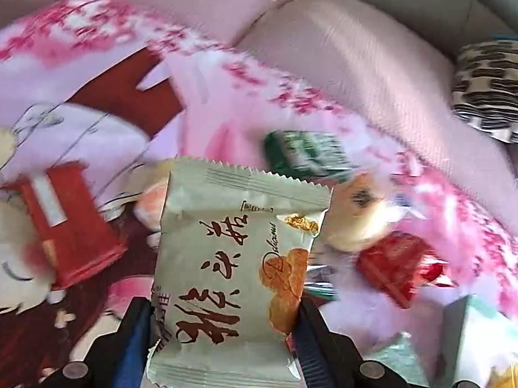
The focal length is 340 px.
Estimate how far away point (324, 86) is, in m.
0.391
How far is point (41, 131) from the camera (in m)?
0.212
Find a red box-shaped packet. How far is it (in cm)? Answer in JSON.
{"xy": [80, 243], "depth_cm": 17.5}
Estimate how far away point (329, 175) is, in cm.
25.9
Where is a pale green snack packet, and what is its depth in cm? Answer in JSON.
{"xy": [241, 231], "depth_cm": 11.9}
